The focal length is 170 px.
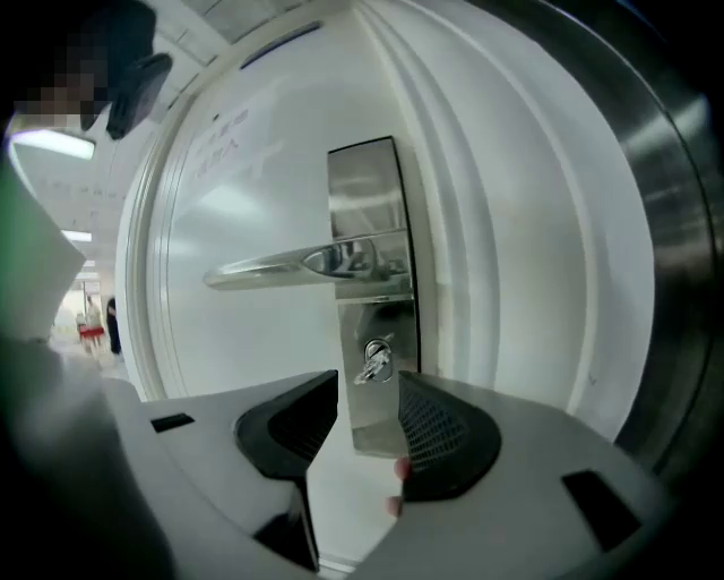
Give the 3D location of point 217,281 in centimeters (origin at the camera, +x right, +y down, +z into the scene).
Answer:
(-10.9, -0.6, 10.4)

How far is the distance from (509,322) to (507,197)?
81 millimetres

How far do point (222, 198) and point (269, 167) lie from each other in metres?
0.097

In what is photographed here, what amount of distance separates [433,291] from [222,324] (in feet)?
0.892

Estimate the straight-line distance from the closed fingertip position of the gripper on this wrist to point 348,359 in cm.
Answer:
4.3

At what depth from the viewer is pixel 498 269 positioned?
0.300 feet

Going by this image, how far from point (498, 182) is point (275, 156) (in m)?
0.241

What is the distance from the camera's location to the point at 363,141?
14.2 centimetres

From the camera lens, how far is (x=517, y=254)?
8.5cm

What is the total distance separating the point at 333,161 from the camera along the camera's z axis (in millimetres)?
148

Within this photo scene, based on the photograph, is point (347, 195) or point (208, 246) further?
point (208, 246)

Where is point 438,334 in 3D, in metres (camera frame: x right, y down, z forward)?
(0.062, 0.038, 0.132)

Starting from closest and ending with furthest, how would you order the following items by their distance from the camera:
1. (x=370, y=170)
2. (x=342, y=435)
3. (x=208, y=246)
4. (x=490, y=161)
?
(x=490, y=161)
(x=370, y=170)
(x=342, y=435)
(x=208, y=246)

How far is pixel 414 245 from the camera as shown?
5.40 inches

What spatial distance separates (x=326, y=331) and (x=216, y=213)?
245 mm

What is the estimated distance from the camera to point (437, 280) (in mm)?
129

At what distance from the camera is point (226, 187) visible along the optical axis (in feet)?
0.629

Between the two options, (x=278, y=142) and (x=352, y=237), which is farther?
(x=278, y=142)

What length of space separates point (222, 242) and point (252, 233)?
67 mm

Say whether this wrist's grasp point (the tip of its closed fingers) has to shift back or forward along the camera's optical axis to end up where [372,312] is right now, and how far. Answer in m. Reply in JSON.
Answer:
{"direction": "forward", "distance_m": 0.031}

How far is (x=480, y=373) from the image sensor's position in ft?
0.319

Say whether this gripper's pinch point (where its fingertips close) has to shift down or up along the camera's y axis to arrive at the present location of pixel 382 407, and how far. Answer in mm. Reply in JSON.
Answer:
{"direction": "down", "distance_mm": 58}

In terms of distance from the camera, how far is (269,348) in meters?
0.178

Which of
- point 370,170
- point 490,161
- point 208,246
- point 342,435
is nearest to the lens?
point 490,161

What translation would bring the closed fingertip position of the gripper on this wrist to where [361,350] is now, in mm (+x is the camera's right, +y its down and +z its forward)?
(5, 0, 36)

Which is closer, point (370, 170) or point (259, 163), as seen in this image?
point (370, 170)

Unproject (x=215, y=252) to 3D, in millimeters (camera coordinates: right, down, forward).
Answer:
(-217, -54, 199)
